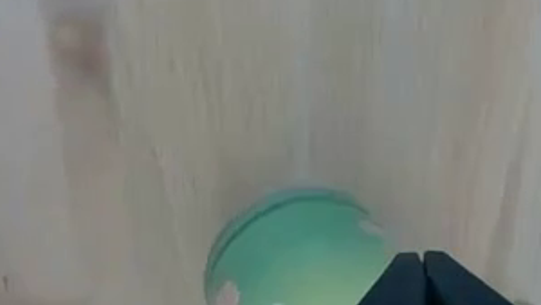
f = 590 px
Q: Distance from the surface at [83, 53] to the surface at [356, 280] (inches)? No need to be exact. Tell me briefly.
A: Between the surface at [356, 280] and the surface at [83, 53], the distance is 9 inches.
Q: How far do you reckon the surface at [269, 110] is from the green can at [293, 268] (inches)? No need to be exact. Tell me briefly.
A: Straight-line distance, the surface at [269, 110] to the green can at [293, 268]: 2 inches.
Q: How far does the camera sit from the green can at [293, 268] (inches)? No need to be exact. Tell me briefly.
A: The camera sees the green can at [293, 268] at a depth of 6 inches.
Q: The surface at [83, 53] — depth (inches)? No need to be exact. Tell me briefly.
A: The camera is separated from the surface at [83, 53] by 13 inches.
